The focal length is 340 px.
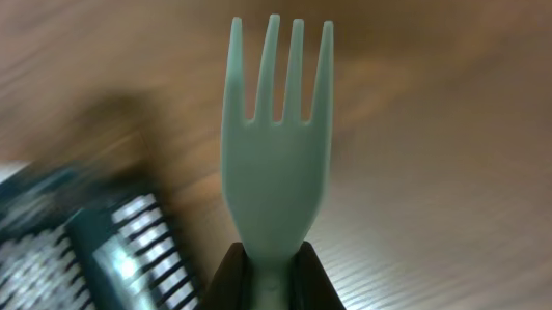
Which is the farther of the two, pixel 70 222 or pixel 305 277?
pixel 70 222

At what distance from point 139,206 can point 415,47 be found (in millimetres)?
260

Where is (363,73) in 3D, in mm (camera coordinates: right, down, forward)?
(66, -62, 253)

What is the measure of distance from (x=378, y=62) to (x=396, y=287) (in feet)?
0.552

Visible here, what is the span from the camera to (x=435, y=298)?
0.816 ft

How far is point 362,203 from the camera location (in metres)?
0.257

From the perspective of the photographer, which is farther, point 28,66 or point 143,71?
point 28,66

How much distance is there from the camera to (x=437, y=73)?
24.1cm

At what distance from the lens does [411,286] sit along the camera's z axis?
252 millimetres

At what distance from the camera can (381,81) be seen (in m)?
0.250

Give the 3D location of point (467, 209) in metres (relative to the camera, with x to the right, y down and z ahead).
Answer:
(0.136, 0.039, 0.241)

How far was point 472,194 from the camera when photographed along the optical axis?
240 millimetres

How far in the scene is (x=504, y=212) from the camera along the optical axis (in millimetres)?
236

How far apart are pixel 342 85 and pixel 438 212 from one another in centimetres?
11.6

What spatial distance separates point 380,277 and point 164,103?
225 mm

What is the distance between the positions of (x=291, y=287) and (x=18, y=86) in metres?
0.375

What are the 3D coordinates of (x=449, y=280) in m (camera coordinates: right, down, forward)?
(0.125, 0.090, 0.246)

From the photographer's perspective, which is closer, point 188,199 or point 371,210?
point 371,210

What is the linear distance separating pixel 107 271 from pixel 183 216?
0.300ft

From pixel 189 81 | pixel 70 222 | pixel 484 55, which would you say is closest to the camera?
pixel 484 55

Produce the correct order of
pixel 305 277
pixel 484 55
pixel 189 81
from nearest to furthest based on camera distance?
pixel 305 277 < pixel 484 55 < pixel 189 81

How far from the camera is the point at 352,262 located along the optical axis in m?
0.261

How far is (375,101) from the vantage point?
0.826 feet
